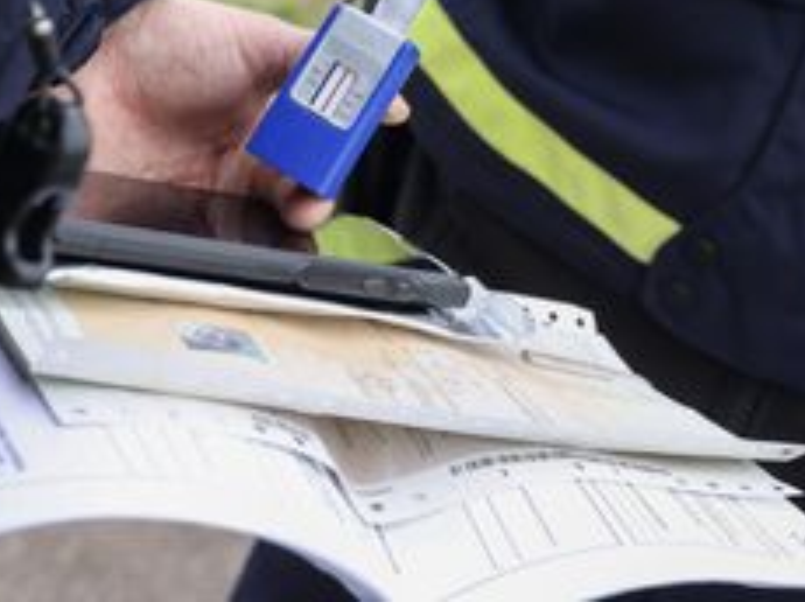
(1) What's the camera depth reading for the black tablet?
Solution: 98.8 centimetres
